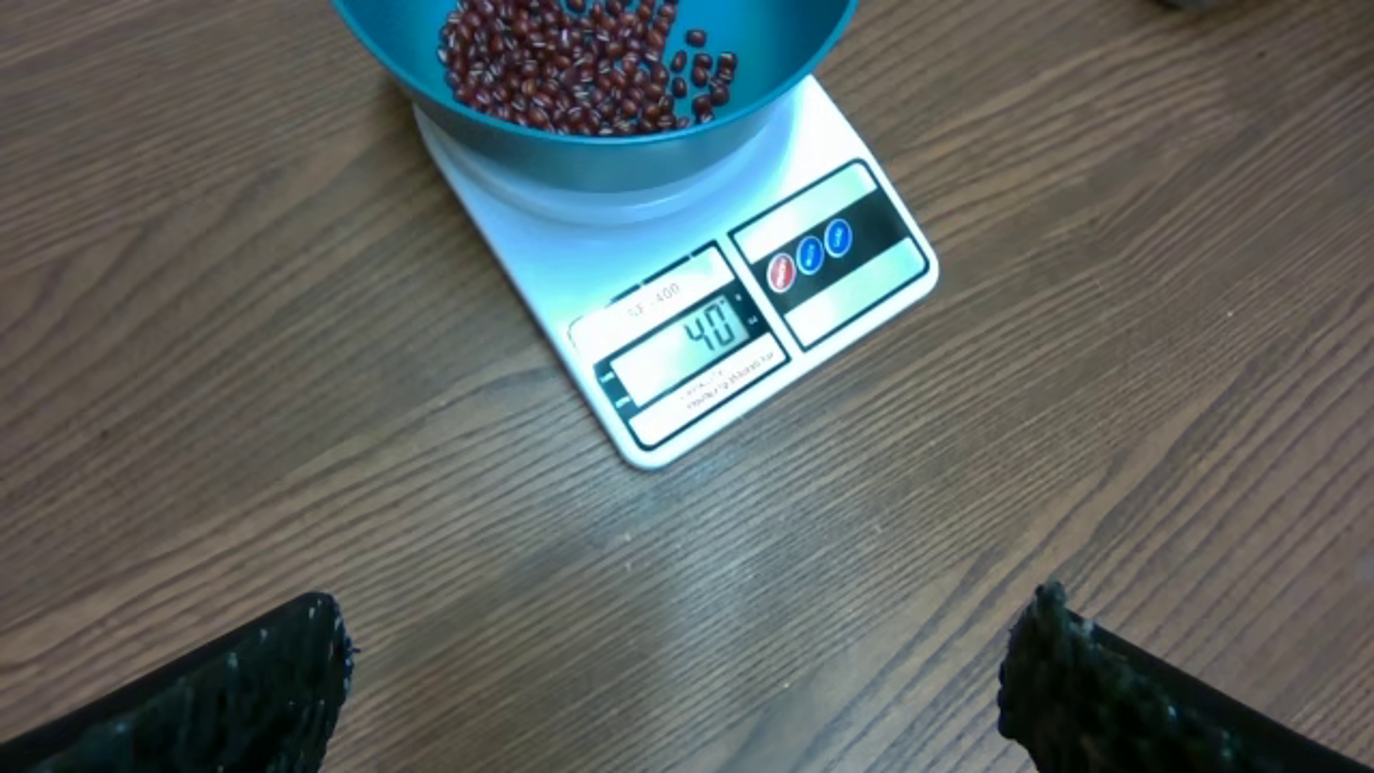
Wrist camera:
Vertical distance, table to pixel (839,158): 0.02 m
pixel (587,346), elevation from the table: 0.02 m
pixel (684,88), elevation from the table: 0.04 m
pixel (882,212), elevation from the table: 0.02 m
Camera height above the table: 0.27 m
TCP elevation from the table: 0.17 m
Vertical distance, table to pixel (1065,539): 0.00 m
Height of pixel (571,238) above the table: 0.02 m
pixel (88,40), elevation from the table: 0.00 m
